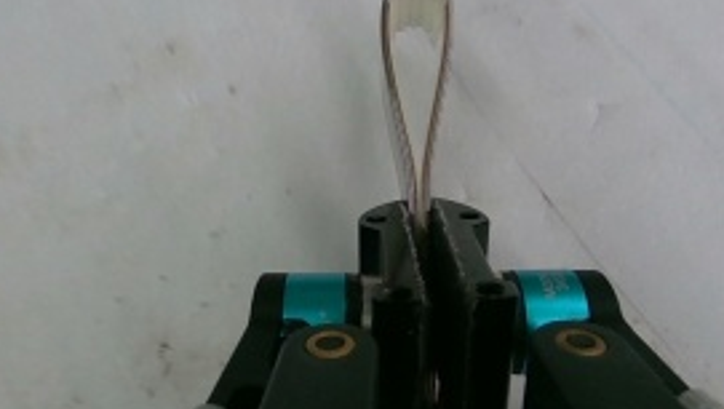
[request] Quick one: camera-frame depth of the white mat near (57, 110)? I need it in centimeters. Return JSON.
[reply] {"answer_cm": 14.5}
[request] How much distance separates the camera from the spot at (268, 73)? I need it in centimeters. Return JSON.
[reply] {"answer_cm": 14.3}
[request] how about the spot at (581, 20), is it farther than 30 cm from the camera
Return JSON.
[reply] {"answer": false}
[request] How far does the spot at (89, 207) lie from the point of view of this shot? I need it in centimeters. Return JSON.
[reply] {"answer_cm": 13.7}
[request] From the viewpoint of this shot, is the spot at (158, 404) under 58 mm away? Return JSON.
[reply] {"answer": false}
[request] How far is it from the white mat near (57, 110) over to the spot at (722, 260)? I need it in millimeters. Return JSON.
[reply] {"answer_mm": 157}
